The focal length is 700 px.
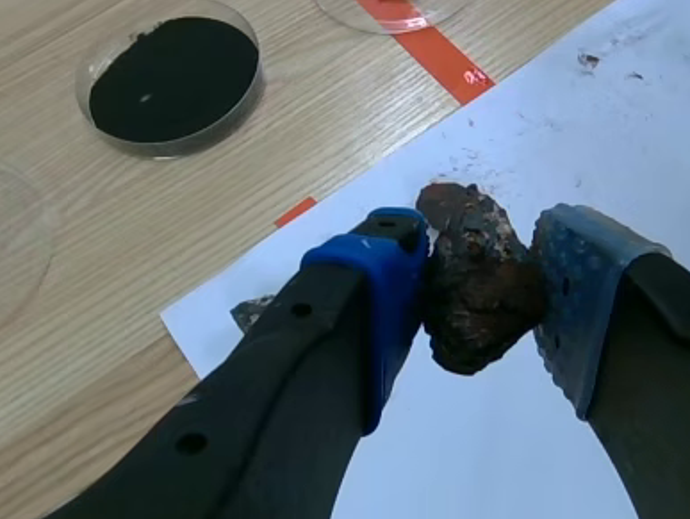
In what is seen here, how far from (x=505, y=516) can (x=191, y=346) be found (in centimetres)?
13.6

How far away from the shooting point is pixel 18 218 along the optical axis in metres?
0.32

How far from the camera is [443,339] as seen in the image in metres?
0.14

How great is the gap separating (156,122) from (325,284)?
0.805ft

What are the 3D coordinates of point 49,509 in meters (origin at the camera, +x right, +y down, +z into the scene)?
(-0.107, 0.091, 0.269)

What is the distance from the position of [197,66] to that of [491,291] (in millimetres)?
250

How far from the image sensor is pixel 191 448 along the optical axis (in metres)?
0.08

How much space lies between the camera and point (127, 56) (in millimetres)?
356

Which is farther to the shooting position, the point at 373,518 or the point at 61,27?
the point at 61,27

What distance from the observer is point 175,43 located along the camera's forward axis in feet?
1.16

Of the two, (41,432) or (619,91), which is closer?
(41,432)

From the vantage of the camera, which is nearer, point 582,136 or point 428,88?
point 582,136

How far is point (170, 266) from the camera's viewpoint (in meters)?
0.30

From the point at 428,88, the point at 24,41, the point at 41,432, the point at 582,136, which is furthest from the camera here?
the point at 24,41

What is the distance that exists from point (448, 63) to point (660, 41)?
103mm

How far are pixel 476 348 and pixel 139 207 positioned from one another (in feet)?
0.71

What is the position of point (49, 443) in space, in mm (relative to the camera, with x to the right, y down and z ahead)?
(-112, 70, 279)

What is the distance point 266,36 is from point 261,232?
11.0 centimetres

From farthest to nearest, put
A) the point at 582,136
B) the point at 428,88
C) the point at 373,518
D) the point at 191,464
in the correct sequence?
the point at 428,88 > the point at 582,136 > the point at 373,518 > the point at 191,464

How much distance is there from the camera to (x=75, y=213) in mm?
322

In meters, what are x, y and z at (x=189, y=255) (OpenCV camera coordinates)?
(-0.065, -0.002, 0.305)

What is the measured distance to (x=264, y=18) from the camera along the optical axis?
0.36 m

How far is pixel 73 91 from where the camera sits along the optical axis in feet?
1.15
